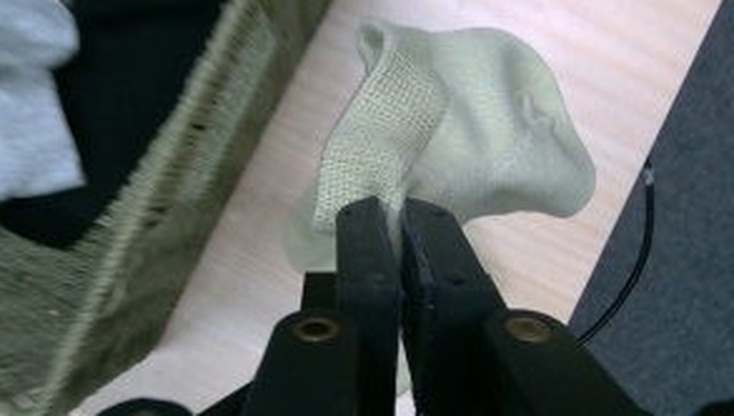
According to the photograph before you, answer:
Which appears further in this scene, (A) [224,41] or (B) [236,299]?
(B) [236,299]

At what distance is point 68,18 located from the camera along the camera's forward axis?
27.6cm

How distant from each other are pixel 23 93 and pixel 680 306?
101.6 cm

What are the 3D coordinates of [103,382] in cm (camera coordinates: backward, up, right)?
(-22.5, -7.4, -11.2)

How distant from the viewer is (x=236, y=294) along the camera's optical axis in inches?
11.64

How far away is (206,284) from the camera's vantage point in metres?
0.29

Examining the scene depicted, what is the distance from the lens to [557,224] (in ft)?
0.98

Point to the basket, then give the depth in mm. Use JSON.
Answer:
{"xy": [189, 199], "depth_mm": 215}

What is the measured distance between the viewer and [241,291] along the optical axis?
0.30 m

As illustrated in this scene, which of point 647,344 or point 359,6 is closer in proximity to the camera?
point 359,6

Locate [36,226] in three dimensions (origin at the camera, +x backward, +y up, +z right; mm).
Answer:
(-282, -10, -177)

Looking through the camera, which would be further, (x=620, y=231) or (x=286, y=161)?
(x=620, y=231)

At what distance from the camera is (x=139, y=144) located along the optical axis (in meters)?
0.28

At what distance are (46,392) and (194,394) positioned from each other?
0.420 feet

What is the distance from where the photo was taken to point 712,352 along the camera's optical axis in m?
0.96

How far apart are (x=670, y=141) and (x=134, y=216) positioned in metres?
0.98

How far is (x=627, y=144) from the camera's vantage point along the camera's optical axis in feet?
0.99

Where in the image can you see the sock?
(464, 136)

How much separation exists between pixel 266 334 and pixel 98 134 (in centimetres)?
13.9
